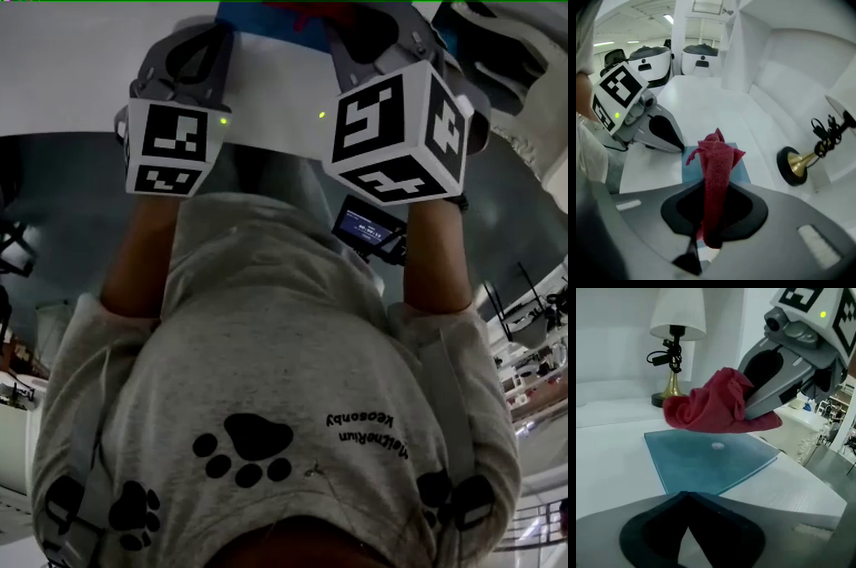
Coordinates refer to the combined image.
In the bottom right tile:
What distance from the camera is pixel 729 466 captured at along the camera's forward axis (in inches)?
6.26

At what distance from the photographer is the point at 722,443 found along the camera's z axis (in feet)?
0.679

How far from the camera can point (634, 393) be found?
346 mm

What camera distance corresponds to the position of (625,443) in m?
0.142

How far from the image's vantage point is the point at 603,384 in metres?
0.267

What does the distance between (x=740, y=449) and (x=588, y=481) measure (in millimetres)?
217

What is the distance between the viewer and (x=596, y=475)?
8.2cm

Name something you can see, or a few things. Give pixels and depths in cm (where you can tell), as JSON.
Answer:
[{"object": "teal notebook", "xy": [702, 459], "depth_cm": 15.7}, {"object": "white alcove", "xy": [581, 345]}, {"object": "lamp", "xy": [677, 330], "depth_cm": 25.0}]

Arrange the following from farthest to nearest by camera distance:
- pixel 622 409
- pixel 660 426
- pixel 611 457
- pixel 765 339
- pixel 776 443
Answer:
pixel 776 443 > pixel 622 409 > pixel 660 426 > pixel 765 339 > pixel 611 457

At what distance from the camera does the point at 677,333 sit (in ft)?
0.854

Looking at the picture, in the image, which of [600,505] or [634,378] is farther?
[634,378]

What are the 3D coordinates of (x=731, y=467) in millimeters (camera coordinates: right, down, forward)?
(22, 53, 157)

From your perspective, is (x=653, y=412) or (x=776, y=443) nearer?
(x=653, y=412)

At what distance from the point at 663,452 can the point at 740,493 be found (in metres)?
0.109

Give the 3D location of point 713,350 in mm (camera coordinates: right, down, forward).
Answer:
(1, -256, 364)

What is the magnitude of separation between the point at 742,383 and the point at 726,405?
32 millimetres

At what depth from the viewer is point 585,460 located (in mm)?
89

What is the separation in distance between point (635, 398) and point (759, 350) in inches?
15.31
